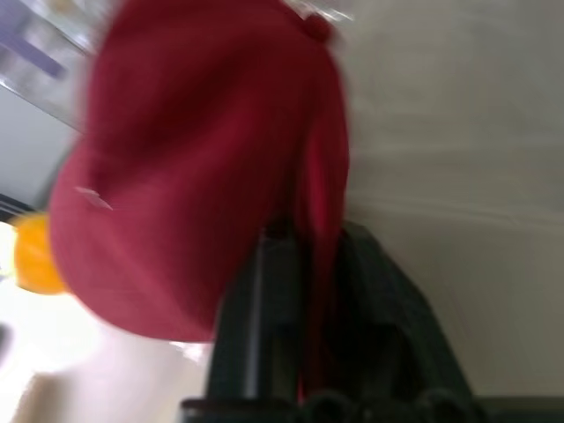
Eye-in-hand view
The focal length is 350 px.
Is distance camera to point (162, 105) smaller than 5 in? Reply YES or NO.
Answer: YES
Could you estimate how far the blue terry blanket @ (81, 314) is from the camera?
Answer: not in the image
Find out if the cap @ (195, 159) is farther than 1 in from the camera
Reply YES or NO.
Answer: YES
